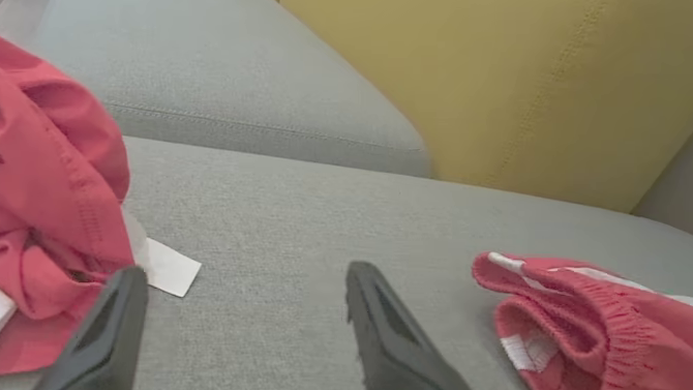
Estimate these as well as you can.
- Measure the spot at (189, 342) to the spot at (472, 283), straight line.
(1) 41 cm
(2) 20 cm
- (2)
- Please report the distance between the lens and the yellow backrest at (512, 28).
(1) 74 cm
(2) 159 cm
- (1)
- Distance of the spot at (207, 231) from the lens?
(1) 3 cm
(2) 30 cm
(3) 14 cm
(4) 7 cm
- (2)
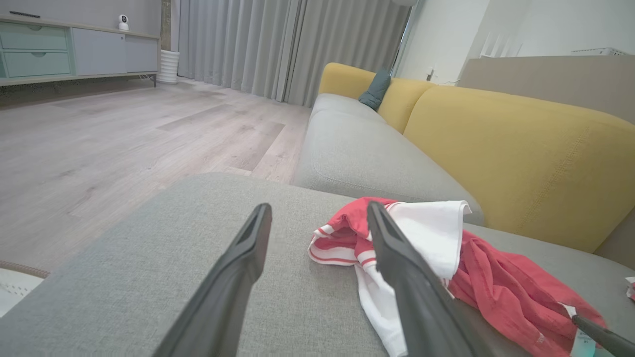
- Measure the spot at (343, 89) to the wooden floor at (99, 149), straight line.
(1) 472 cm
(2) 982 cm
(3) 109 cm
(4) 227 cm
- (4)
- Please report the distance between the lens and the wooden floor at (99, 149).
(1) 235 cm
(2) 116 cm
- (2)
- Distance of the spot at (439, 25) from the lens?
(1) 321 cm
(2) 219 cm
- (2)
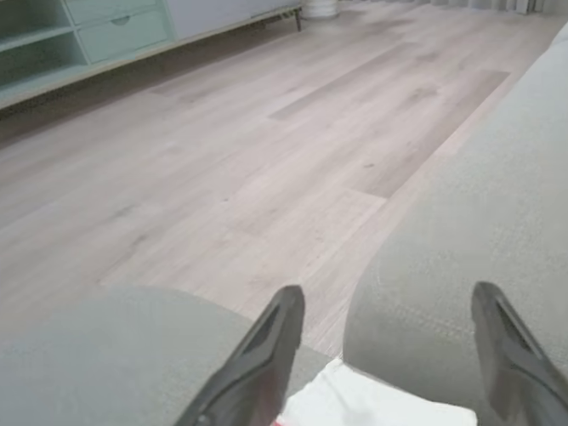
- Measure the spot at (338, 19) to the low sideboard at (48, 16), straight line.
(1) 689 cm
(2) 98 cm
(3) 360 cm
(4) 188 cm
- (4)
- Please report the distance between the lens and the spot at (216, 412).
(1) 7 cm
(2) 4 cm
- (1)
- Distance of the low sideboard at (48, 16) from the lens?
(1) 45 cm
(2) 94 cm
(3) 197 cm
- (3)
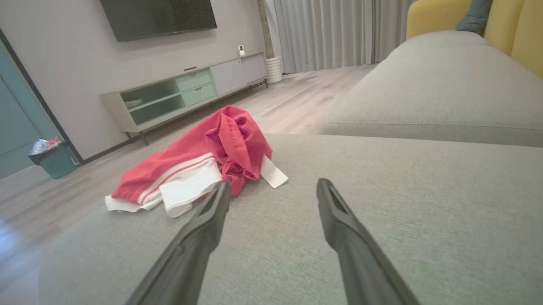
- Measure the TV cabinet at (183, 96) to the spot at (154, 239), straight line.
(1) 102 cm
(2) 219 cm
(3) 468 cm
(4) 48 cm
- (2)
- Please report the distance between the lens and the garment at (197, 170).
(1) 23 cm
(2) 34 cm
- (2)
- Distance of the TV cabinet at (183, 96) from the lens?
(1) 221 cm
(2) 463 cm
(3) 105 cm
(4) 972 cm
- (1)
